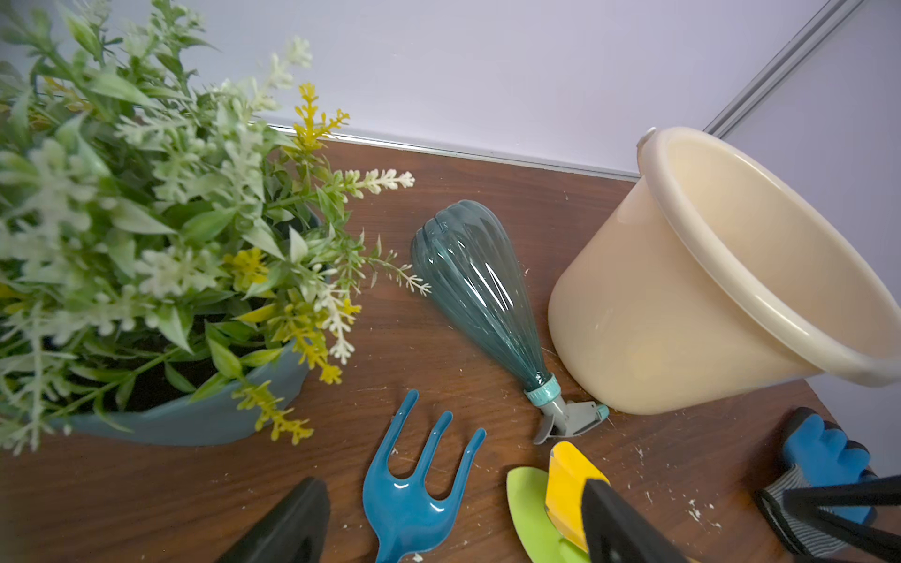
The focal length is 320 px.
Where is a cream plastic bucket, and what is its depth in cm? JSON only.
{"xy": [718, 296], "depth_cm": 18.7}
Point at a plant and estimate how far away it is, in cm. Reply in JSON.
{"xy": [170, 259], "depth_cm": 8.6}
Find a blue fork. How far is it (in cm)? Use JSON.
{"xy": [411, 521], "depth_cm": 22.0}
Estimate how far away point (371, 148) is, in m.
0.402
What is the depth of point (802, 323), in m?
0.171
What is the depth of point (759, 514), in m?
0.329
